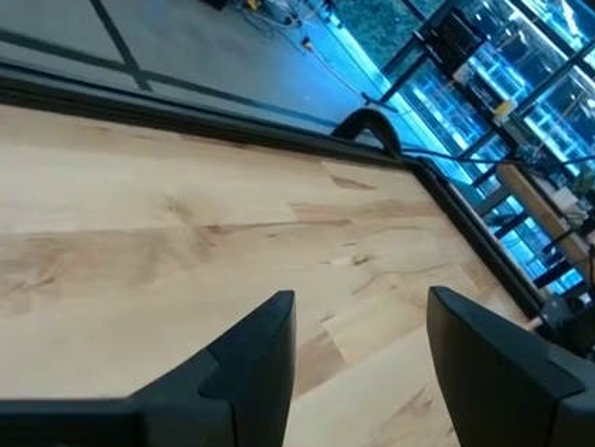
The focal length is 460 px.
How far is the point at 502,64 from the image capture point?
3.667m

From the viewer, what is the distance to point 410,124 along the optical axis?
4.009 meters

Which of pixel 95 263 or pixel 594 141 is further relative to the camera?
pixel 594 141

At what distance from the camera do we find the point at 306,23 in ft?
14.131

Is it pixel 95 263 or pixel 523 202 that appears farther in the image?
pixel 523 202

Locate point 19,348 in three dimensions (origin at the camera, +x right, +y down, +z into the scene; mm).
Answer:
(-118, 53, 198)

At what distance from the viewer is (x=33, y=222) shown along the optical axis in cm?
24.3

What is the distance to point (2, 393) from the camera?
0.600ft

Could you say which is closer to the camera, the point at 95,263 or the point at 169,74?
the point at 95,263

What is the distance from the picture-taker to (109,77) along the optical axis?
75.71 inches

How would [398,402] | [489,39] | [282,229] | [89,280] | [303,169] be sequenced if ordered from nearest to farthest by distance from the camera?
1. [89,280]
2. [398,402]
3. [282,229]
4. [303,169]
5. [489,39]

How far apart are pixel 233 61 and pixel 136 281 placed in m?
2.851

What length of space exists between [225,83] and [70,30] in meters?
0.858

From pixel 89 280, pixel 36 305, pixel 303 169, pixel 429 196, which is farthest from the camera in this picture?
pixel 429 196

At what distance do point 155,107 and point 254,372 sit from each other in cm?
33.1

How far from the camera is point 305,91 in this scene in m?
3.453

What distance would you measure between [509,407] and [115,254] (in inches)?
9.34

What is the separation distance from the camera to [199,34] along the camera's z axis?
2825 mm

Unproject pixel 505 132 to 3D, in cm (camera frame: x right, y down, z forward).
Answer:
(162.1, -70.8, 350.9)

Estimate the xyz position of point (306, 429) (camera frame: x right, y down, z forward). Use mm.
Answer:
(6, 122, 269)

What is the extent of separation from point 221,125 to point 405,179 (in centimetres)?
40.4

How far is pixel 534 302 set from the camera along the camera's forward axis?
693 mm

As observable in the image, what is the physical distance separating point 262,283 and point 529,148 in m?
3.632
